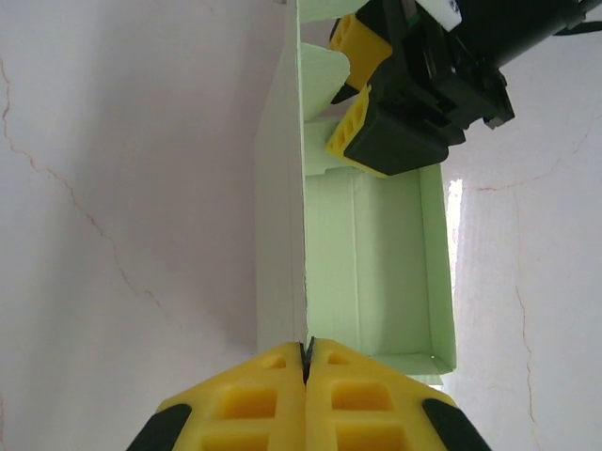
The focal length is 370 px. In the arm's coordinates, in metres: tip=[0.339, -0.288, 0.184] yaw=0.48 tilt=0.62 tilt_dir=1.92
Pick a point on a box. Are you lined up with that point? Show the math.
Box: pixel (354, 263)
Spot straight below the gripper: (285, 314)
Offset right in the picture ≈ 0.048 m
Offset up in the picture ≈ 0.035 m
Picture right, in the arm's axes = (cos(yaw), sin(yaw)) = (cos(0.48), sin(0.48)) = (0.887, 0.462)
Picture up, in the arm's axes = (-sin(yaw), cos(yaw)) = (-0.462, 0.887)
Move = offset right × picture right + offset up × picture up = 0.048 × (0.887, 0.462) + 0.035 × (-0.462, 0.887) = (0.026, 0.053) m
Target = tip + move = (0.339, -0.288) + (0.026, 0.053) = (0.365, -0.235) m
Distance to move = √(0.026² + 0.053²) = 0.059 m
Lined up (within 0.02 m)? 0.059 ≥ 0.02, so no
